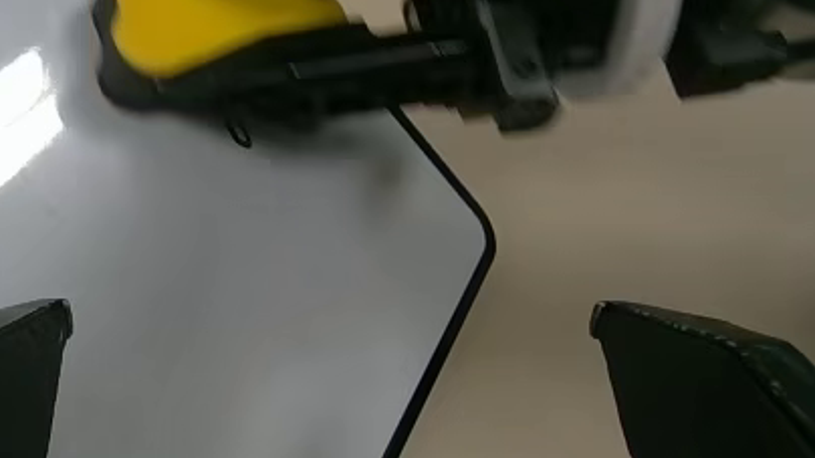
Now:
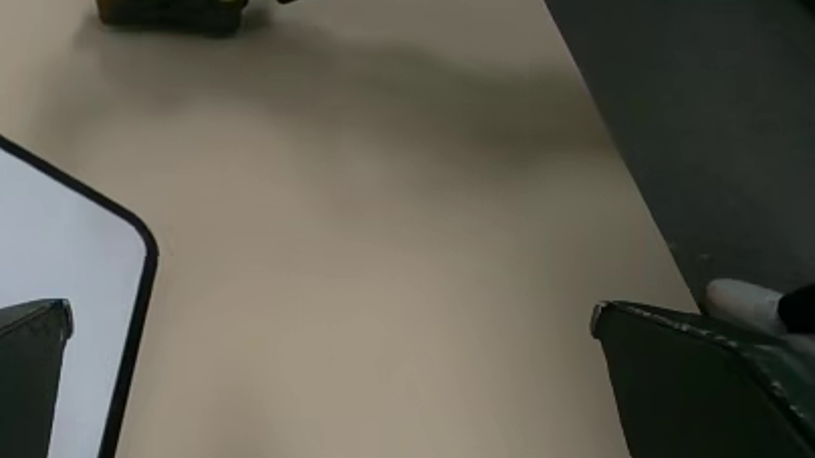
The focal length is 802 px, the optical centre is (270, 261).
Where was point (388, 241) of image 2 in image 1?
hidden
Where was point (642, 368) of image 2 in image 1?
on the gripper
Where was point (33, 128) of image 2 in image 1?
hidden
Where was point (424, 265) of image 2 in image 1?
hidden
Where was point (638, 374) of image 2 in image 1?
on the gripper
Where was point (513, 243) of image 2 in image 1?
hidden
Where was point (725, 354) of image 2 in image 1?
on the gripper
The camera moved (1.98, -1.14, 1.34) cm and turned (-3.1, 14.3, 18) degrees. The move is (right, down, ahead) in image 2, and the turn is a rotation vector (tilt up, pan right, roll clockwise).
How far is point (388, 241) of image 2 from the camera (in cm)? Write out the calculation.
In image 1: hidden, so can't triangulate
Depth by eye ≈ 27.1 cm
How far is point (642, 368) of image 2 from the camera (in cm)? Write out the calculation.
In image 1: it moves with the camera, so can't triangulate
Depth by eye ≈ 9.3 cm
